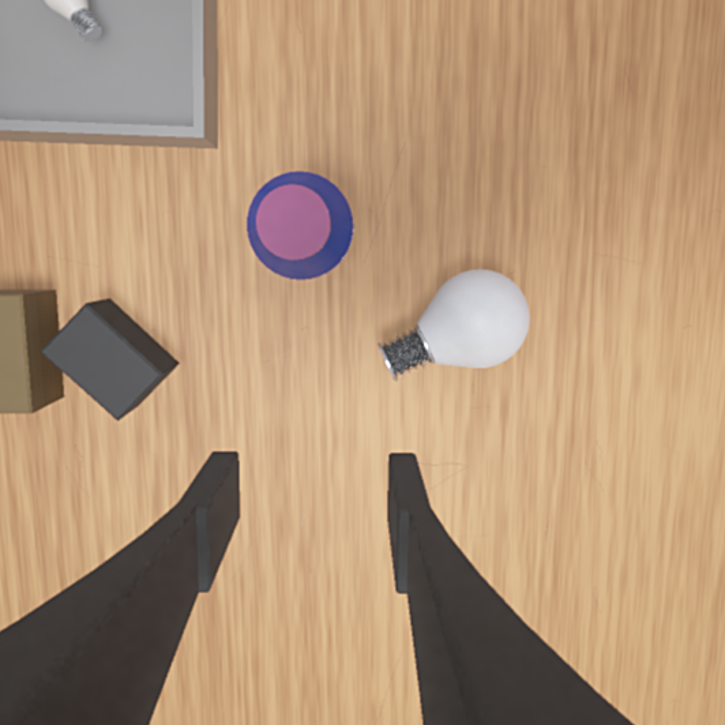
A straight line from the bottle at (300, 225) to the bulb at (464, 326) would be 12 centimeters long.
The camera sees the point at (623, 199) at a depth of 38 centimeters.
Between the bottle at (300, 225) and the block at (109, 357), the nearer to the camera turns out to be the bottle.
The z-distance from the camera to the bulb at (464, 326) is 33 centimeters.
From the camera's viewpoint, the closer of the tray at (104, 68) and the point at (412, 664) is the tray at (104, 68).
